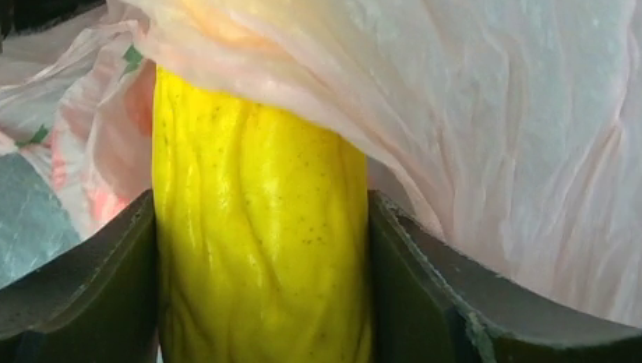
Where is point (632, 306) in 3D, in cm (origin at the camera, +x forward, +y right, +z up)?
(21.3, 10.4, -4.1)

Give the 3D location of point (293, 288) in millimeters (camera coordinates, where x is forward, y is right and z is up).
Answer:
(109, -5, -19)

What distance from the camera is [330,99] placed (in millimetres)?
121

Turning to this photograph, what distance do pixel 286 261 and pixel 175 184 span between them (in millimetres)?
27

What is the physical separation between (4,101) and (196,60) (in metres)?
0.14

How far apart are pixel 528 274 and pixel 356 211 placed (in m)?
0.11

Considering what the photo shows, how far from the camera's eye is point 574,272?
211 mm

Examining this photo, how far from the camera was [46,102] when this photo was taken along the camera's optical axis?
0.742ft

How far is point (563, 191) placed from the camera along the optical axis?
21.2cm

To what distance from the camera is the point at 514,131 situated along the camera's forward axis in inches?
8.22

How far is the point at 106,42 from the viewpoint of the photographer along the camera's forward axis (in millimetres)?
188

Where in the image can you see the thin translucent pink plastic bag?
(521, 6)

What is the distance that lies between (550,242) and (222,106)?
5.50 inches

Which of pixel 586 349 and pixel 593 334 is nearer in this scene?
pixel 586 349

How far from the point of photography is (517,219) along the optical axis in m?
0.21

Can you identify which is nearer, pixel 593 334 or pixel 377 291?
pixel 593 334

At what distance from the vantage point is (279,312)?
0.11m

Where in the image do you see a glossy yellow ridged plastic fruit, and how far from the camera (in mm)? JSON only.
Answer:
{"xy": [263, 327], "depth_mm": 108}

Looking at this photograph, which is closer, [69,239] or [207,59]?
[207,59]
